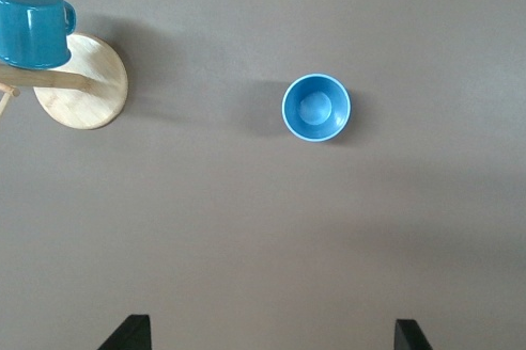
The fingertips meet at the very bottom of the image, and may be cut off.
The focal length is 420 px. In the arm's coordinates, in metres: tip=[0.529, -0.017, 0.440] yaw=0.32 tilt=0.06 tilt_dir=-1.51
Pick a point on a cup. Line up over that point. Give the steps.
Cup: pixel (33, 20)
Going straight down, the gripper lands at: (297, 182)
Offset right in the image ≈ -0.265 m
Offset up in the image ≈ 0.195 m
Image right, in the arm's axes = (cos(yaw), sin(yaw)) = (cos(0.32), sin(0.32)) = (0.949, 0.315)
Image up, in the arm's axes = (-sin(yaw), cos(yaw)) = (-0.315, 0.949)
Move = offset right × image right + offset up × image up = -0.265 × (0.949, 0.315) + 0.195 × (-0.315, 0.949) = (-0.313, 0.102) m
Target = tip + move = (0.529, -0.017) + (-0.313, 0.102) = (0.216, 0.085) m
Length of the move = √((-0.313)² + 0.102²) = 0.329 m
Lined up to begin with (within 0.02 m)? 0.329 ≥ 0.02, so no
